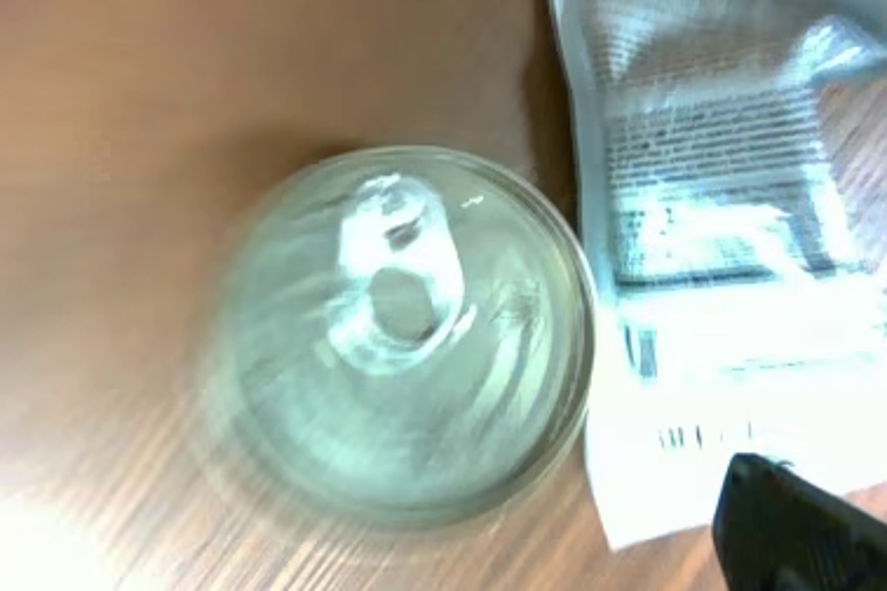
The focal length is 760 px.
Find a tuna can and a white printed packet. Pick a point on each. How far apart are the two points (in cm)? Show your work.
Tuna can: at (407, 327), depth ≈ 16.7 cm
White printed packet: at (761, 350), depth ≈ 16.7 cm
Gap across the image ≈ 7.8 cm
Depth gap = 16.7 - 16.7 = 0.0 cm
Distance = √(gap across the image² + depth gap²) = √(7.8² + 0.0²) = 7.8 cm
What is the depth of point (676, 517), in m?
0.176
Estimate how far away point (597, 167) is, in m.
0.168
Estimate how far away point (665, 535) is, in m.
0.181
